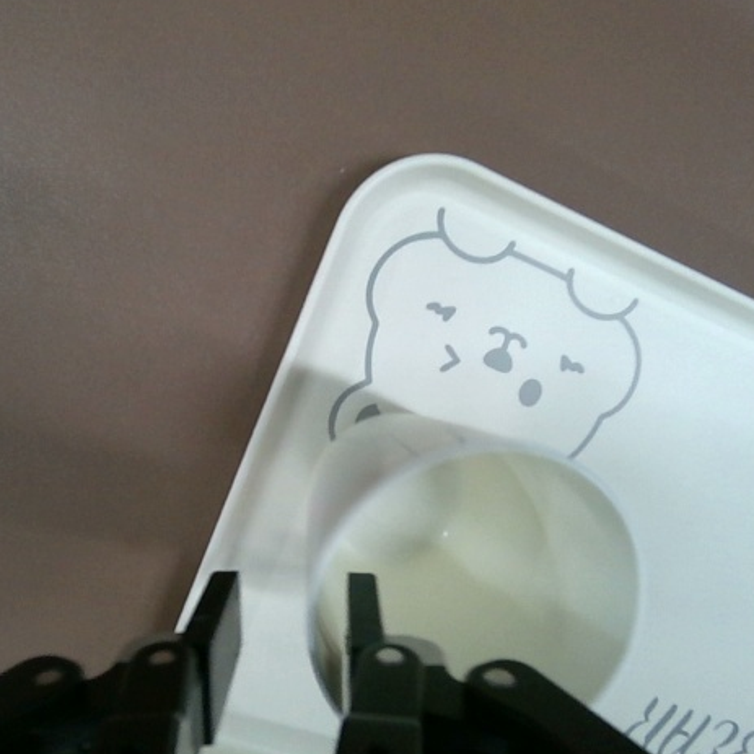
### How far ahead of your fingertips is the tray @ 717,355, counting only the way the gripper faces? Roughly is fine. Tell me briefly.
It's 6 centimeters.

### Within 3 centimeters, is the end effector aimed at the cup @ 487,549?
nope

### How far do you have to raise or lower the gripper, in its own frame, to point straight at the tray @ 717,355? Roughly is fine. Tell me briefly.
Moving 7 centimeters up aligns it.

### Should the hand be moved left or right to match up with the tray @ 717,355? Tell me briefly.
That's right.

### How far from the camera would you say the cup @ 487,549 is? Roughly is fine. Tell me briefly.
Looks like 21 centimeters.

